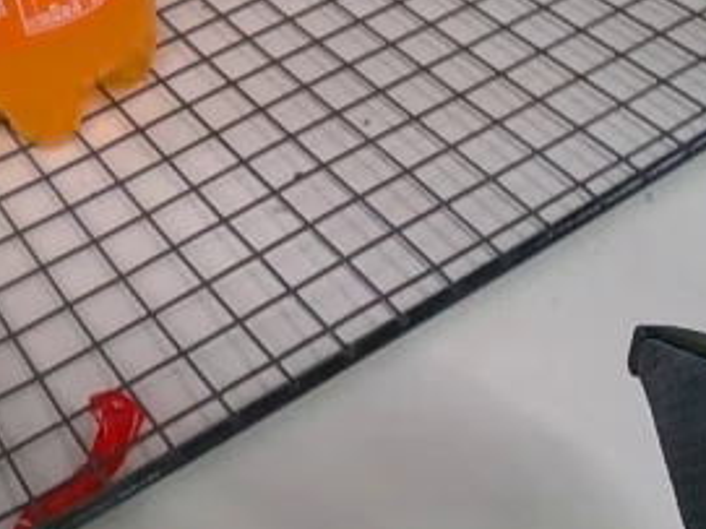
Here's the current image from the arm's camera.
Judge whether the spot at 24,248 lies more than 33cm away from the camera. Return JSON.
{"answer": false}
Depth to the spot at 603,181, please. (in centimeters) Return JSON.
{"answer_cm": 22.5}
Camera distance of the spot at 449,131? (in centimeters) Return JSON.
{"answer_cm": 23.7}
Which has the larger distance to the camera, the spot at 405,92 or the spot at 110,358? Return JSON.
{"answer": "spot at 405,92"}
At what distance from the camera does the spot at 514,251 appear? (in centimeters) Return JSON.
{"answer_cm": 21.1}
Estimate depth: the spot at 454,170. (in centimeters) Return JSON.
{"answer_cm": 22.9}
